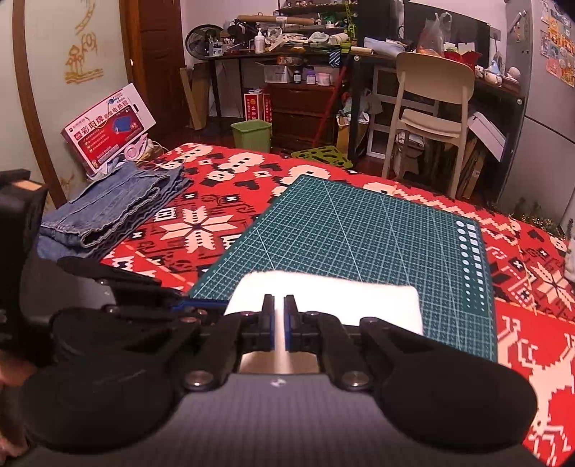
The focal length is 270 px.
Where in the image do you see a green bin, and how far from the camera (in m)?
[251, 134], 1.595 m

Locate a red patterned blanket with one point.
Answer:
(532, 323)

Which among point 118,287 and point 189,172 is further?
point 189,172

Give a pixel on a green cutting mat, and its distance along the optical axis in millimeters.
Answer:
(359, 233), 312 millimeters

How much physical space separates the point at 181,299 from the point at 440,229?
12.71 inches

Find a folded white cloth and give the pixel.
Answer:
[323, 294]

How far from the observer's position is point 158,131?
2141 millimetres

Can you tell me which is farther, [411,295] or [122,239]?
[122,239]

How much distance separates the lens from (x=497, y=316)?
19.9 cm

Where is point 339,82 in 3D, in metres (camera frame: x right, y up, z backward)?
(0.374, 0.916, -1.383)

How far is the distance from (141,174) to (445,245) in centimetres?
47.2

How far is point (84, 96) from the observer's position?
108.5 centimetres

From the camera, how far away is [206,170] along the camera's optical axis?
0.464 metres

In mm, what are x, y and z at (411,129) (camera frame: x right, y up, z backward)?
(597, 471, -1011)

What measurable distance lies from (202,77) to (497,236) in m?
2.638

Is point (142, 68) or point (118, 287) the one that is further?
point (142, 68)

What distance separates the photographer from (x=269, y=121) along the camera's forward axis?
1912 millimetres

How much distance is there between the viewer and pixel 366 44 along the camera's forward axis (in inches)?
43.56

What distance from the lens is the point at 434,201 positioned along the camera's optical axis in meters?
0.374

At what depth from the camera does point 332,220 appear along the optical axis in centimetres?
33.5

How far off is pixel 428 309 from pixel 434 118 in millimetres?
1286
